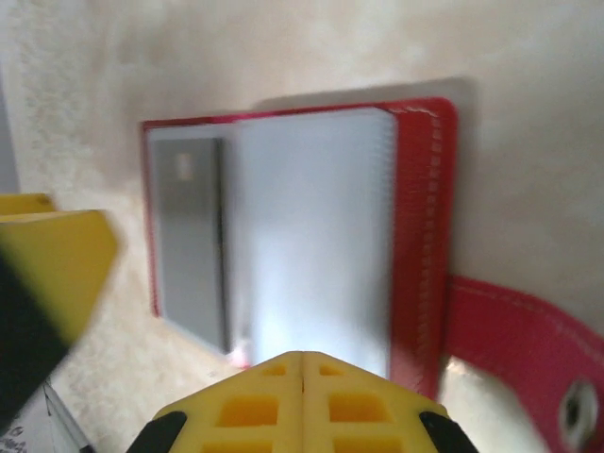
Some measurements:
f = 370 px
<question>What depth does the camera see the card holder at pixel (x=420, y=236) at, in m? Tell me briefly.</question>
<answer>Close to 0.091m.</answer>
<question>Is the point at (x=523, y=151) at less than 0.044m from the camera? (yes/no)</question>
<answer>No</answer>
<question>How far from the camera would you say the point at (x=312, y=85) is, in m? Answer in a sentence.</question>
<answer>It's about 0.114m away.</answer>
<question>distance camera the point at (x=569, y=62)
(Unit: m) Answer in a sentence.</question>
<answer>That's 0.070m.</answer>
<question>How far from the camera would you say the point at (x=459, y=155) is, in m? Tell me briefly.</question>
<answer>Estimated at 0.087m.</answer>
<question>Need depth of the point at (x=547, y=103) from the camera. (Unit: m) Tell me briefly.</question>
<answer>About 0.073m from the camera.</answer>
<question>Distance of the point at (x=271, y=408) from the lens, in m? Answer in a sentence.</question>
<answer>The depth is 0.071m.</answer>
